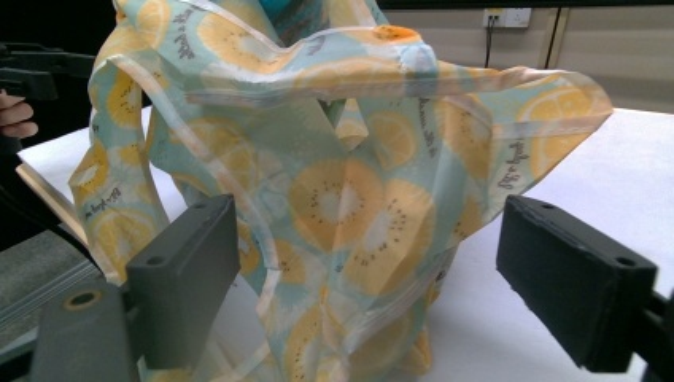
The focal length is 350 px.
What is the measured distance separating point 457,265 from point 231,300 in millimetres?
172

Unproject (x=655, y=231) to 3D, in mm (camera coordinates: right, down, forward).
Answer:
(246, 32, 264)

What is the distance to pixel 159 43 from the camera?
0.128 meters

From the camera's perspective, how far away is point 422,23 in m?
1.548

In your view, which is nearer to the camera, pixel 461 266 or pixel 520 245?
pixel 520 245

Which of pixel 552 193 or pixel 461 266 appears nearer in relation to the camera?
pixel 461 266

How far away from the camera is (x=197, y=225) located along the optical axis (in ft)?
0.275

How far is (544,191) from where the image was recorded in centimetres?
31.9

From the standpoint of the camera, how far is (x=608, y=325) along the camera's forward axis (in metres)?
0.066

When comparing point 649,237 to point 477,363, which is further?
point 649,237

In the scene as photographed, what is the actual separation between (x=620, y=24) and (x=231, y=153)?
163.4cm

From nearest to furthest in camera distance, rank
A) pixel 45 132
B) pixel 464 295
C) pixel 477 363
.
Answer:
1. pixel 477 363
2. pixel 464 295
3. pixel 45 132

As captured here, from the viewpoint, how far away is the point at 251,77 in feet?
0.345

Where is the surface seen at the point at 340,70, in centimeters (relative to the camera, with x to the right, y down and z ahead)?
(0.1, -3.2, 9.2)

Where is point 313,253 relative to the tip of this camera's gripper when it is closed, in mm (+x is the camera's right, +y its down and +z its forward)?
(-19, 22, 43)

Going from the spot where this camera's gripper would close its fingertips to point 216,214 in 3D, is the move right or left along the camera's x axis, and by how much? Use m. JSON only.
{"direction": "left", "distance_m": 0.040}

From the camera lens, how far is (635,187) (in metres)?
0.311

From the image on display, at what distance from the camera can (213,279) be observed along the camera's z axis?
0.281 ft

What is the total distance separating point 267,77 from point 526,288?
0.301ft

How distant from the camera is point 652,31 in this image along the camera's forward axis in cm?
119.9

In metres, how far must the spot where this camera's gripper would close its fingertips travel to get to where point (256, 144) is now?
0.061

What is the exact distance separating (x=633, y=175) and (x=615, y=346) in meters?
0.347

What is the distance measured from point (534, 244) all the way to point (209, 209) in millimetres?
83

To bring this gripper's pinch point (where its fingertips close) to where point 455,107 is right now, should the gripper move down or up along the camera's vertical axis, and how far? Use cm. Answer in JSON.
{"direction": "up", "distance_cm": 3.4}

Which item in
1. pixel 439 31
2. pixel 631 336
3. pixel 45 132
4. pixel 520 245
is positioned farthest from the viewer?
pixel 439 31

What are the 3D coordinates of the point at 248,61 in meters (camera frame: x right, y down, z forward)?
(-0.030, -0.044, 0.118)

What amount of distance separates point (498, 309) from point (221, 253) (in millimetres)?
202
